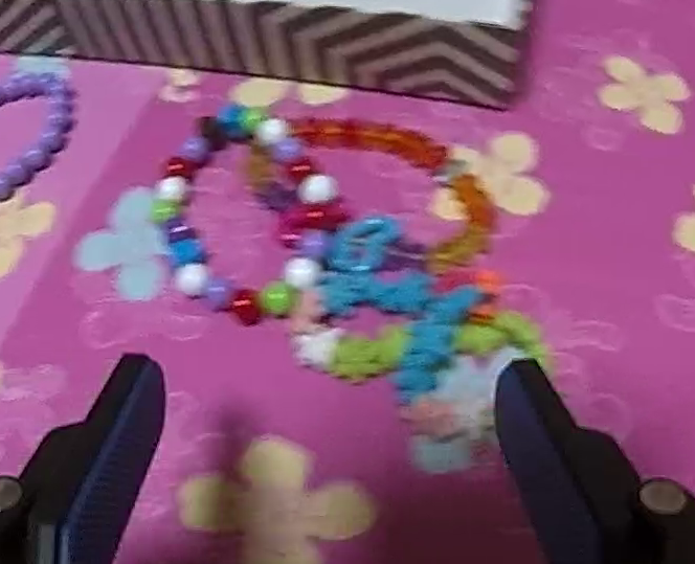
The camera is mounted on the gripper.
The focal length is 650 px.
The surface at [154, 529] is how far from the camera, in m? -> Roughly 0.151 meters.
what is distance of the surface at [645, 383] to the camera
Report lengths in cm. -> Somewhere near 16.1 centimeters.
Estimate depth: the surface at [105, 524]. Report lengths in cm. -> 8.4 centimeters, roughly.
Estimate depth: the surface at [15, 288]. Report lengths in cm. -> About 19.1 centimeters from the camera.
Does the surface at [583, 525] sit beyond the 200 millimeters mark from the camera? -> No
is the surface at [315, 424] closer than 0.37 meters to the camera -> Yes
